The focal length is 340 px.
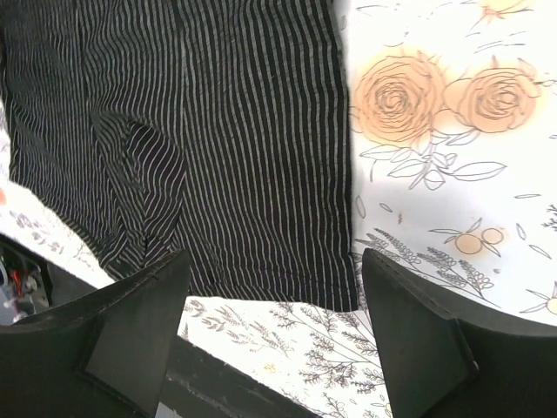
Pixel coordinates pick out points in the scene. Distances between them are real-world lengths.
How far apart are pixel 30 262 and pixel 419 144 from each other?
468 millimetres

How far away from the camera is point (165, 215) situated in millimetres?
258

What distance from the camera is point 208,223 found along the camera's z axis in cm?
24.0

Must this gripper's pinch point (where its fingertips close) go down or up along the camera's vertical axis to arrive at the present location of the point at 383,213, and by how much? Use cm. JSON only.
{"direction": "up", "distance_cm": 1.9}

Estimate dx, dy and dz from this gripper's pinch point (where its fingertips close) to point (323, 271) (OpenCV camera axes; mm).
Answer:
(29, 17, 61)

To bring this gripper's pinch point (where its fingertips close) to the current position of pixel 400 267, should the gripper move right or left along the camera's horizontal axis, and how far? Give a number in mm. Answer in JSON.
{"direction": "right", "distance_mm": 44}

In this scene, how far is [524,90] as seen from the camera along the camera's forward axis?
0.443 ft

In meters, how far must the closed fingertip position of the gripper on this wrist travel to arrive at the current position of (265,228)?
0.070

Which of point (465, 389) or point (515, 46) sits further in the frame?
point (515, 46)

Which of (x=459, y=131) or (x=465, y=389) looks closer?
(x=465, y=389)

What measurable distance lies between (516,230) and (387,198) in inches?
2.31

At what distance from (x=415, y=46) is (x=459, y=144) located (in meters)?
0.047

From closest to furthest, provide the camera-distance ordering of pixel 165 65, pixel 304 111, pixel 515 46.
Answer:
pixel 515 46 < pixel 304 111 < pixel 165 65

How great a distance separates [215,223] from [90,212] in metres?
0.150

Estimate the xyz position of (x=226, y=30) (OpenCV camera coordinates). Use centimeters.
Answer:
(-2.9, -10.1, 18.8)

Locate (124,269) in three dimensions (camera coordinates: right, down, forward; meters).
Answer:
(-0.136, 0.050, 0.301)

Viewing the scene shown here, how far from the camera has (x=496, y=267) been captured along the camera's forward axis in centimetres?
16.3

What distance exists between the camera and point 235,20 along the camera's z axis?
18.3 cm

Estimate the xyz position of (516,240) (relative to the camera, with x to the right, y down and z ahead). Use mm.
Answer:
(109, 13, 155)

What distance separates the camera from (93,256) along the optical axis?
347 mm

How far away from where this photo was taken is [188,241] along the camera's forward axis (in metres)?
0.256

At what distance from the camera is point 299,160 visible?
0.633 feet

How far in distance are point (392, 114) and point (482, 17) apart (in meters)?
0.049

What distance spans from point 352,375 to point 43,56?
1.121 feet

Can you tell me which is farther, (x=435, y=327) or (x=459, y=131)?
(x=459, y=131)

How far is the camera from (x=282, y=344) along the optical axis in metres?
0.255

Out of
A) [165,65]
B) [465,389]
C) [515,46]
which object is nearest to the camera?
[465,389]
